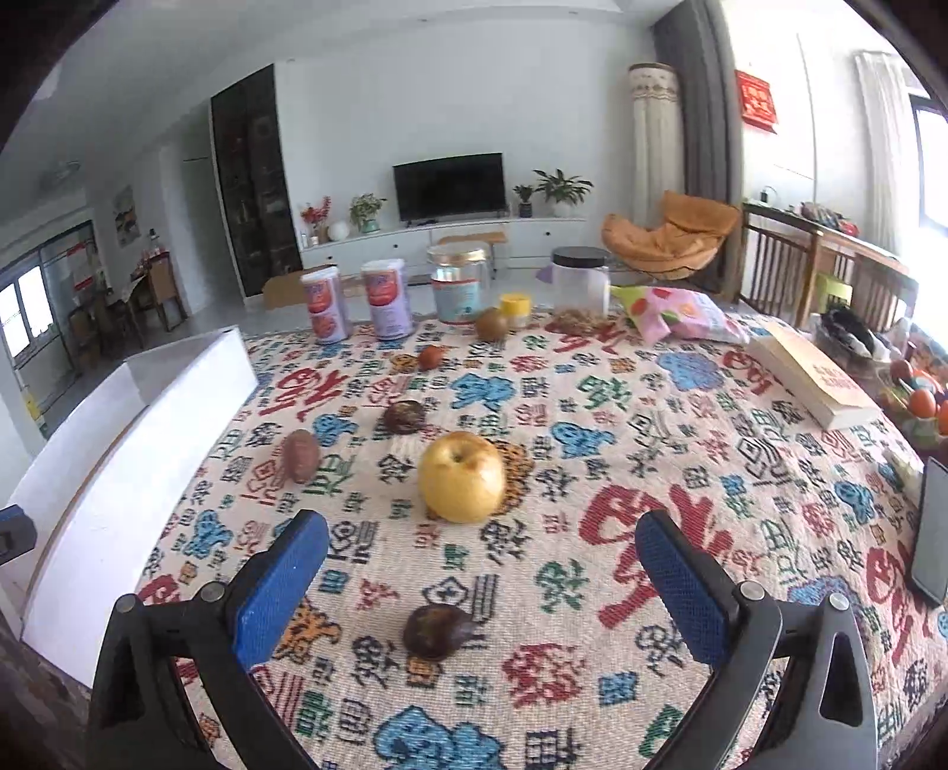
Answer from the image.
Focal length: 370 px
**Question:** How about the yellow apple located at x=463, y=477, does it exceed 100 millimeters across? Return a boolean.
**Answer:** False

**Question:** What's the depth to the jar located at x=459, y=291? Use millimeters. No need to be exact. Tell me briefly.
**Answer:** About 496 millimeters.

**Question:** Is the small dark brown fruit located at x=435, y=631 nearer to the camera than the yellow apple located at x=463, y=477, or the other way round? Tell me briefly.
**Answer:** Looks like the small dark brown fruit.

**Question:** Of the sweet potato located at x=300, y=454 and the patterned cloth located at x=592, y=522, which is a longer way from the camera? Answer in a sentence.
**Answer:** The sweet potato is the more distant one.

